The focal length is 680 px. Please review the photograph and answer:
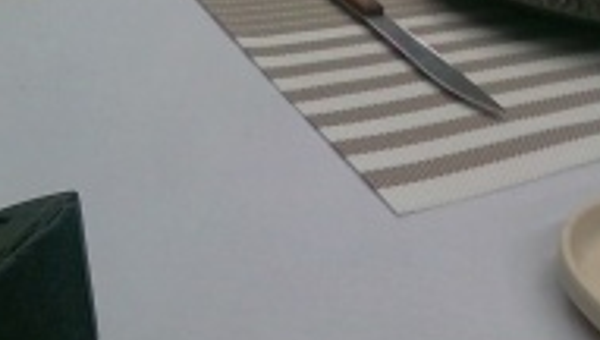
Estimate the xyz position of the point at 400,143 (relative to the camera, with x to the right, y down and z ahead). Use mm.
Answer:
(39, -10, 263)

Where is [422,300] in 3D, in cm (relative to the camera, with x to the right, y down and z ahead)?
(3.6, 3.8, 19.2)

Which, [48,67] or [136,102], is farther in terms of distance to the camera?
[48,67]

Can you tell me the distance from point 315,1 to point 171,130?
0.153 meters

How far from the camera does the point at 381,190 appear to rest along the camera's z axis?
23.7cm

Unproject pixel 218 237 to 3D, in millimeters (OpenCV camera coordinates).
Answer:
(-25, 21, 215)

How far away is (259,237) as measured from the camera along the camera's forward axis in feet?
0.705

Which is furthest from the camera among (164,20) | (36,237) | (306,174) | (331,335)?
(164,20)

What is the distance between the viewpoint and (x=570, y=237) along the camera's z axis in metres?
0.196

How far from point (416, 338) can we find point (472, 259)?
39 mm

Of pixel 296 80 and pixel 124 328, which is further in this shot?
pixel 296 80

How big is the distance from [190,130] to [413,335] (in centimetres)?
12.8

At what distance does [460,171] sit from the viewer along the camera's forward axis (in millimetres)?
248

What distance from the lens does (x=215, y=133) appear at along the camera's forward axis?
0.873 ft

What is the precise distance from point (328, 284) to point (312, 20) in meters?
0.198

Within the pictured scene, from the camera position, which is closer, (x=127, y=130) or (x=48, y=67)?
(x=127, y=130)

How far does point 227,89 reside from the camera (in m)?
0.297

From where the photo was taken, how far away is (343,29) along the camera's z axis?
0.352 metres

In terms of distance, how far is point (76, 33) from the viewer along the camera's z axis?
33.9 cm

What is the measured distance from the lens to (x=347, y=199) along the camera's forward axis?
23.2 cm

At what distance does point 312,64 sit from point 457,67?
0.069 m

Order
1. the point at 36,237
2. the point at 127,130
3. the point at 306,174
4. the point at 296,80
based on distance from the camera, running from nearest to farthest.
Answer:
the point at 36,237 → the point at 306,174 → the point at 127,130 → the point at 296,80
